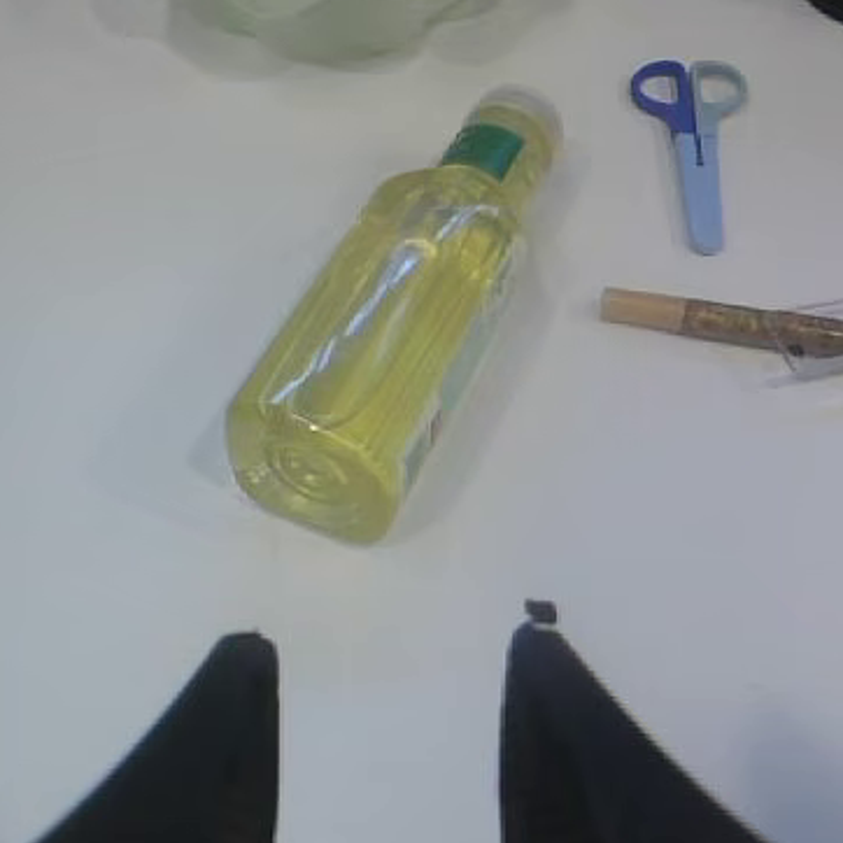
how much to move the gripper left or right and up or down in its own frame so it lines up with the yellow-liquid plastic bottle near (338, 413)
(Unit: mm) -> It's 13 millimetres to the left and 57 millimetres down.
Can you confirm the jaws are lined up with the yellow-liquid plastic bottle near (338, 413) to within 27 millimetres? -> No
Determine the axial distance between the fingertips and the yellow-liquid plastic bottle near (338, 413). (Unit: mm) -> Still 234 millimetres.
